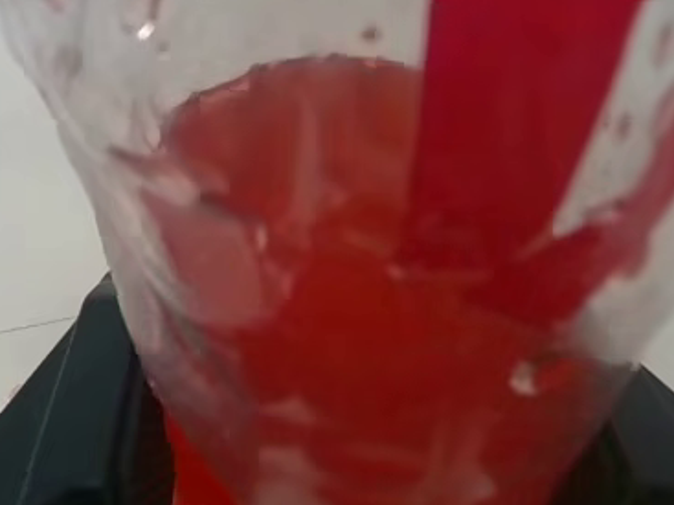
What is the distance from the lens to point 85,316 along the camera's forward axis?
7.2 centimetres

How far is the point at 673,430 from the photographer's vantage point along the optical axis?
0.252 ft

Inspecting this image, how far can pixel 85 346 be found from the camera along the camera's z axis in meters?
0.069

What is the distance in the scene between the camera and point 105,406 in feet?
0.210

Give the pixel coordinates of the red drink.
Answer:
[371, 410]

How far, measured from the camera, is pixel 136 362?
68 mm

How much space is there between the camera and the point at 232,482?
0.072m

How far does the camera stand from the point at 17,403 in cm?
6.5
